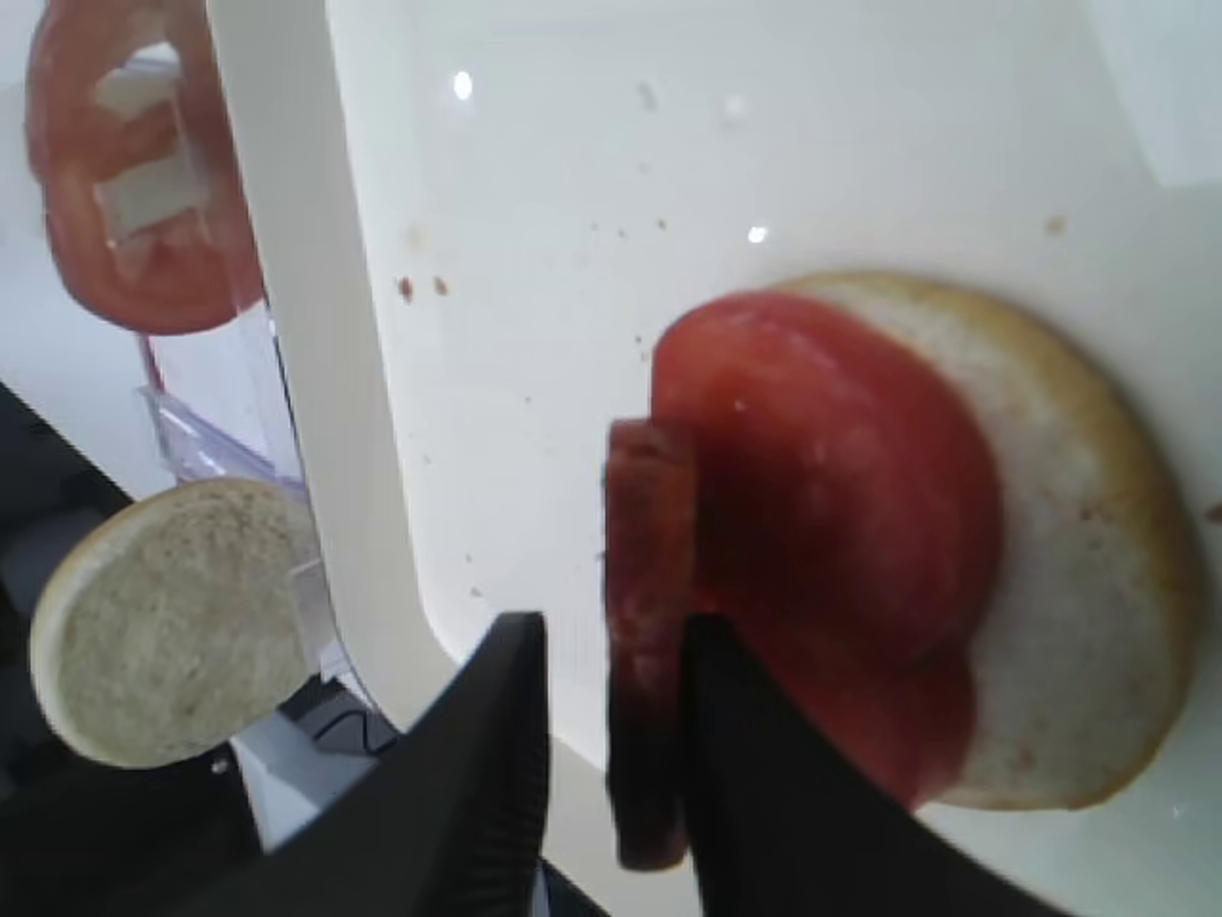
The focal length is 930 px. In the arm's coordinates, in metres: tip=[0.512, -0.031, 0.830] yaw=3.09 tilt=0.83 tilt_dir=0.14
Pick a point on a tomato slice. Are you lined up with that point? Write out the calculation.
Tomato slice: pixel (841, 575)
Where the gripper would land if lowered straight down: (748, 536)
Error right in the image ~ 0.016 m
Error up in the image ~ 0.001 m
Image right, in the arm's axes = (cos(yaw), sin(yaw)) = (cos(3.09), sin(3.09)) = (-0.999, 0.052)
Image up, in the arm's axes = (-sin(yaw), cos(yaw)) = (-0.052, -0.999)
Move = error right * image right + error up * image up = 0.016 * (-0.999, 0.052) + 0.001 * (-0.052, -0.999) = (-0.016, 0.000) m
Target = tip + move = (0.512, -0.031) + (-0.016, 0.000) = (0.496, -0.031) m
Length of the move = sqrt((-0.016)**2 + 0.000**2) = 0.016 m
Lined up (within 0.02 m)? 0.016 < 0.02, so yes
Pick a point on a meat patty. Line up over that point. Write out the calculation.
Meat patty: pixel (650, 640)
Where the gripper would land if lowered straight down: (748, 536)
Error right in the image ~ 0.015 m (measured parallel to the ground, though from here the point appears left of the landing spot)
Error up in the image ~ 0.013 m (measured parallel to the ground, though from here the point appears below the landing spot)
Image right, in the arm's axes = (cos(yaw), sin(yaw)) = (cos(3.09), sin(3.09)) = (-0.999, 0.052)
Image up, in the arm's axes = (-sin(yaw), cos(yaw)) = (-0.052, -0.999)
Move = error right * image right + error up * image up = 0.015 * (-0.999, 0.052) + 0.013 * (-0.052, -0.999) = (-0.016, -0.012) m
Target = tip + move = (0.512, -0.031) + (-0.016, -0.012) = (0.496, -0.043) m
Length of the move = sqrt((-0.016)**2 + (-0.012)**2) = 0.02000 m
Lined up to begin with (within 0.02 m)? 0.02000 >= 0.02, so no
